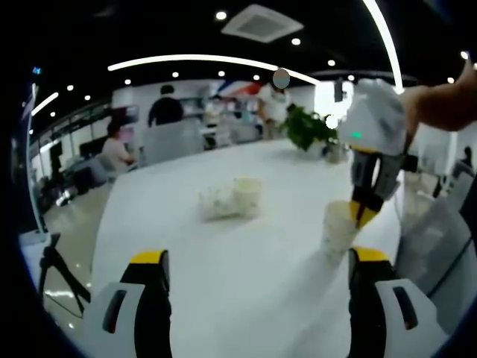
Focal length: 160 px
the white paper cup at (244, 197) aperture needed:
6.3 centimeters
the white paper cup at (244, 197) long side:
9.8 centimeters
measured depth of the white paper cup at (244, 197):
36.3 centimeters
